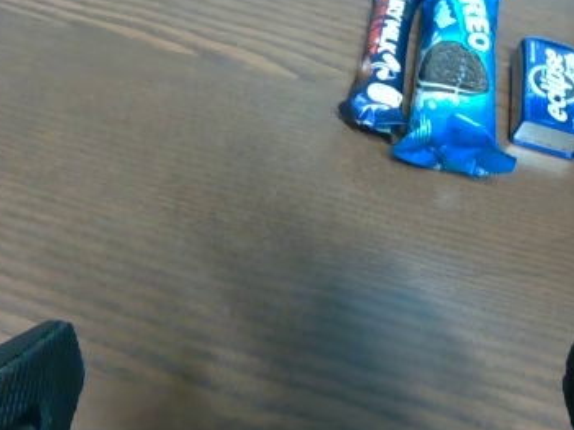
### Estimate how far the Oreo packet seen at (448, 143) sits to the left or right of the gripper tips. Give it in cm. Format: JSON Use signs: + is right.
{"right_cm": 6.4}

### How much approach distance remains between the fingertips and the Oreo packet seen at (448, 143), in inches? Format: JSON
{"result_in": 6.6}

